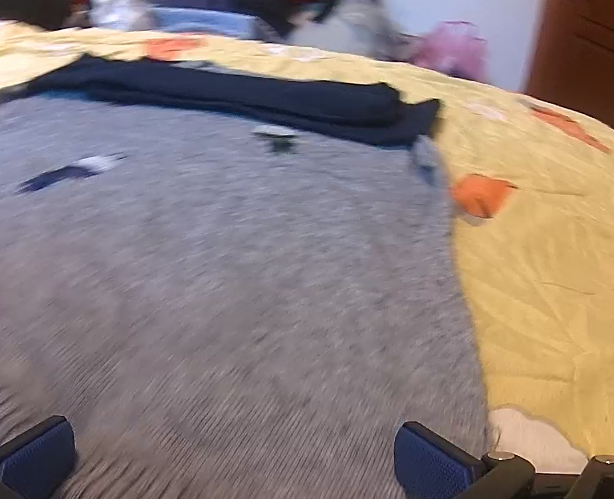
What depth would a depth sensor at the camera report for the spot at pixel (523, 72)?
Maybe 85.6 in.
Is the spot at pixel (419, 57) further away from the camera than the spot at pixel (519, 363)? Write 1 for yes and 0 for no.
1
From the camera, how far is the spot at pixel (280, 84)?
Roughly 18.4 in.
what depth is the spot at pixel (351, 13) at
I'd estimate 73.4 in.
At what distance from the camera does the spot at pixel (132, 268) appear?
Approximately 8.4 in.
From where this photo was taken, how far away is the spot at pixel (597, 361)?
Estimated at 8.3 in.
